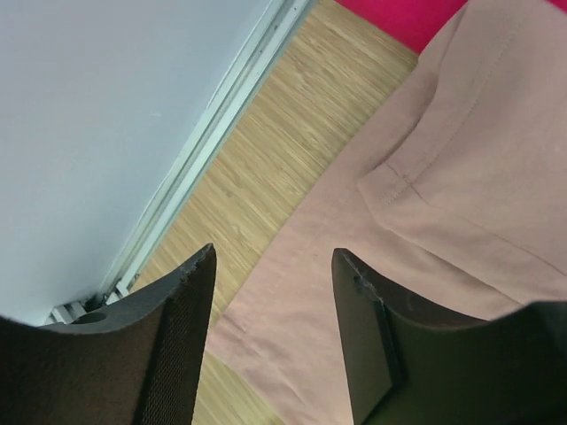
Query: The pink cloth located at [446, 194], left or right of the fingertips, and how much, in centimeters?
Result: 10.3 right
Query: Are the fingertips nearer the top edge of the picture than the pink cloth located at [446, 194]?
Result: no
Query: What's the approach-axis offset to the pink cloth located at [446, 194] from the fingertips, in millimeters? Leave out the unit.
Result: 63
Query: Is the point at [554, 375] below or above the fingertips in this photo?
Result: below
